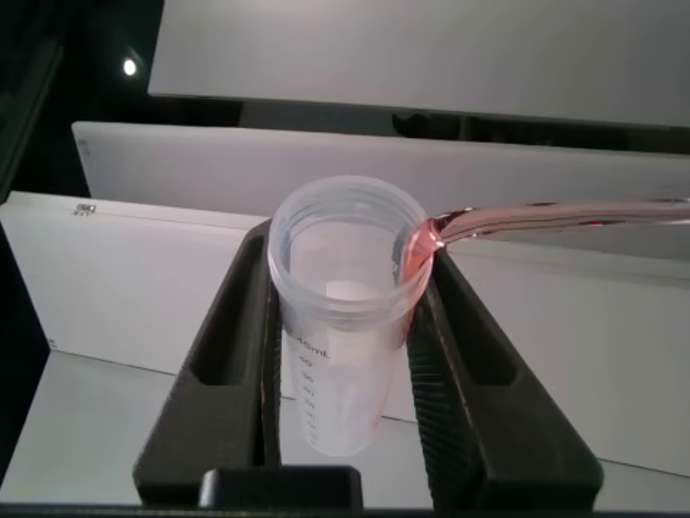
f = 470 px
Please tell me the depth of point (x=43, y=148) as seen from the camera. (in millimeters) 2826 mm
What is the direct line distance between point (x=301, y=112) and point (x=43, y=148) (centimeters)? 235.5 cm
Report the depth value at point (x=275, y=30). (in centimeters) 140.9 cm
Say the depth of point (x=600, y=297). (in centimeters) 76.7 cm
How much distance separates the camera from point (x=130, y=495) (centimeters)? 98.8 cm
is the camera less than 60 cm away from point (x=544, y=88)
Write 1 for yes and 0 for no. 0
